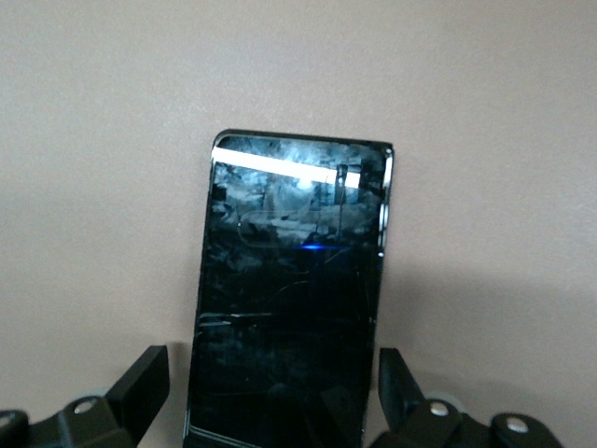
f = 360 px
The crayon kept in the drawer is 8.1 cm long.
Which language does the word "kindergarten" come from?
German
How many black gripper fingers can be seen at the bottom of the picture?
There are two gripper fingers.
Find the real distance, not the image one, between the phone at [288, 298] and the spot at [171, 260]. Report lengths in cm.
5.6 centimeters.
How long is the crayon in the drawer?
The crayon is 8.1 cm long.
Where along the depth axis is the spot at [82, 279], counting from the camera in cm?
16.0 centimeters.
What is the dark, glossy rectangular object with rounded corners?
A phone
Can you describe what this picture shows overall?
A black phone with a shiny, smudged surface lies on a plain beige surface. The black fingers of a gripper reach in from the bottom corners, and bright light reflects off the top of the phone.
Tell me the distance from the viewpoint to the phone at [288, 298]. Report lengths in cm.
14.1 centimeters.
